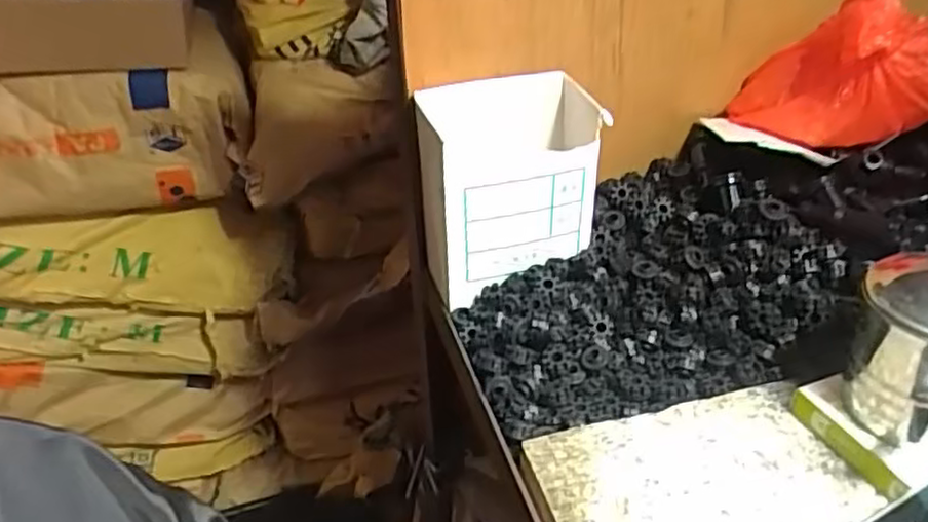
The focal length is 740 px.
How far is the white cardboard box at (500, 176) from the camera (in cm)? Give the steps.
Edges: (466, 82), (466, 307)
True span ≈ 16.7 cm
Span in the image = 307 - 82 = 225 px
Distance from the camera = focal length * true span / span in the image = 740 * 16.7 / 225 = 54.9 cm
